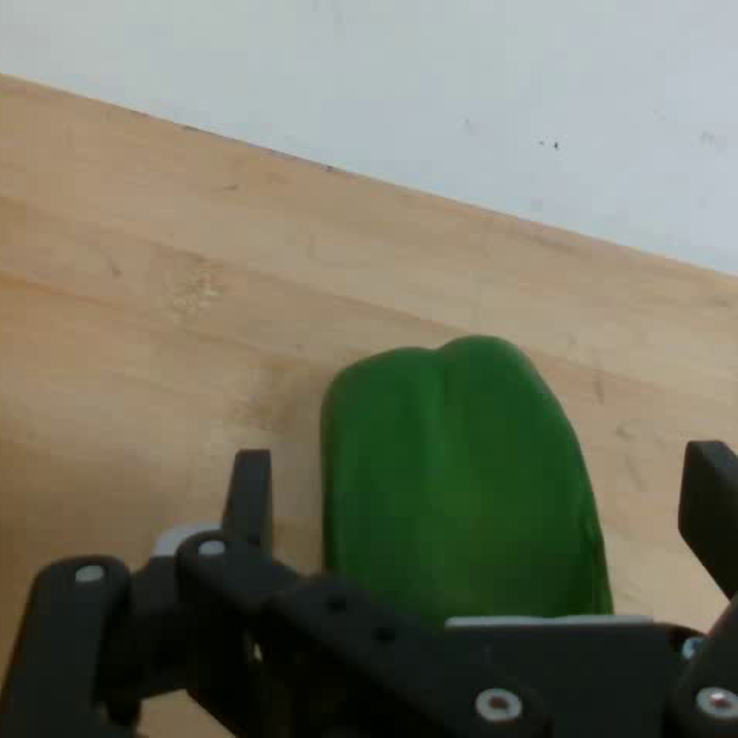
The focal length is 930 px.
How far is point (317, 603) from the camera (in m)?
0.11
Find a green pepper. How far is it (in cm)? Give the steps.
Pixel: (463, 514)
Edges: (325, 488), (586, 472)
Size in the image = sqrt((586 - 325)^2 + (488 - 472)^2) = 261 px
Physical size ≈ 5.6 cm
Distance from the camera = focal length * physical size / size in the image = 930 * 5.6 / 261 = 20.0 cm
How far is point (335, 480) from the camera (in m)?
0.20
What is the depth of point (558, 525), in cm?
19.5
